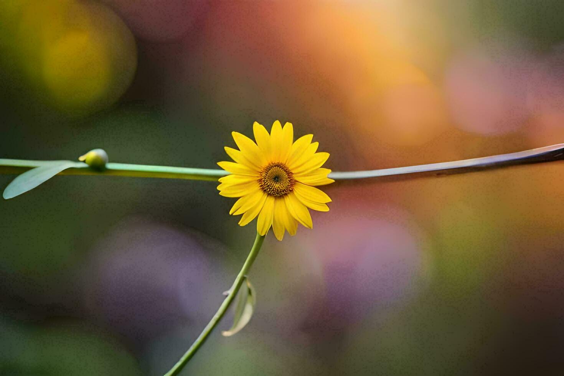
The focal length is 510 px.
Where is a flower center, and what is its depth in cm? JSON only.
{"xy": [276, 179], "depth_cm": 20.7}
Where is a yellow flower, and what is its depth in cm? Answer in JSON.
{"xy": [276, 178], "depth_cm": 20.6}
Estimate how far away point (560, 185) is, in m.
0.36
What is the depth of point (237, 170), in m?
0.20
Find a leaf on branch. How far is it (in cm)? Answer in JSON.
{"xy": [243, 308], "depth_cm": 24.2}
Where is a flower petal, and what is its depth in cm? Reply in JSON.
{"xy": [266, 216], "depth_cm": 20.7}
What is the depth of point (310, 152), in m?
0.20
